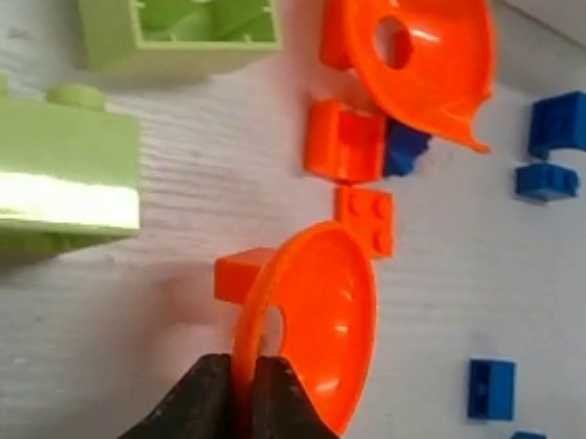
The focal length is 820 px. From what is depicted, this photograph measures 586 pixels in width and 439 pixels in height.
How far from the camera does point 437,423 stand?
0.672 feet

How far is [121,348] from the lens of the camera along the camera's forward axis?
6.13 inches

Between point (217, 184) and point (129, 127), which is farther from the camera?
point (217, 184)

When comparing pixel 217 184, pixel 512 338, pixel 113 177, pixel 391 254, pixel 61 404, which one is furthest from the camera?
pixel 512 338

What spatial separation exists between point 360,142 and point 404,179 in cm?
2.1

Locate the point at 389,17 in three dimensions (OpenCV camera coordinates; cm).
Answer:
(2.3, -4.8, 19.8)

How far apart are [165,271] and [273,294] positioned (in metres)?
0.03

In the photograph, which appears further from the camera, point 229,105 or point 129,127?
point 229,105

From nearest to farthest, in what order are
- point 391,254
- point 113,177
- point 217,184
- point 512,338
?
point 113,177 → point 217,184 → point 391,254 → point 512,338

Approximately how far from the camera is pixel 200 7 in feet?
0.50

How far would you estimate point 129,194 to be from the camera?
0.13 m

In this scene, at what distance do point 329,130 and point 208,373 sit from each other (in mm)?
73

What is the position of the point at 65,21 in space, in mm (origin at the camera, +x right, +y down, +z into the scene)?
(-43, -37, 157)

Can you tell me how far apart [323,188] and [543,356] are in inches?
3.59

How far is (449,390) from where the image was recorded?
0.684ft

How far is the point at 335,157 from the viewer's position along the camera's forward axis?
0.614ft

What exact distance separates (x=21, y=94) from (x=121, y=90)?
0.02 metres

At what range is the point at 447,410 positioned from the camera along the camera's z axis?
208 millimetres

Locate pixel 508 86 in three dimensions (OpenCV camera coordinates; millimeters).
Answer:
(61, -38, 236)

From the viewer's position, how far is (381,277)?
19.9cm

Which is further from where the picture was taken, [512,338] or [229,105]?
[512,338]

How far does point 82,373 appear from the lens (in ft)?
0.49

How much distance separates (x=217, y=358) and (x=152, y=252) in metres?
0.03
